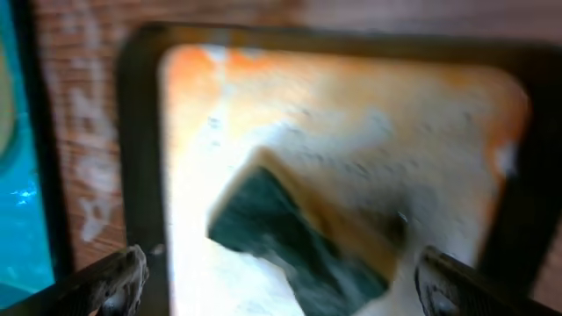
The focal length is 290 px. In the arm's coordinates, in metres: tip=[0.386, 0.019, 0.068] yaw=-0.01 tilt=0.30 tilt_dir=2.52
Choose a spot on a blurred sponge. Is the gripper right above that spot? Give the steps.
Blurred sponge: pixel (299, 237)
Spot straight below the gripper: (307, 192)
Gap right in the image ~ -0.003 m
Gap up in the image ~ -0.023 m
Image right, in the arm's axes = (cos(yaw), sin(yaw)) = (cos(-0.01), sin(-0.01)) = (1.000, -0.010)
Image up, in the arm's axes = (-sin(yaw), cos(yaw)) = (0.010, 1.000)
Move = gap right * image right + gap up * image up = -0.003 * (1.000, -0.010) + (-0.023) * (0.010, 1.000) = (-0.003, -0.023) m
Goal = tip + move = (0.386, 0.019) + (-0.003, -0.023) = (0.383, -0.004) m
Length of the move = sqrt((-0.003)**2 + (-0.023)**2) = 0.023 m
Lined up (within 0.02 m)? 0.023 >= 0.02, so no
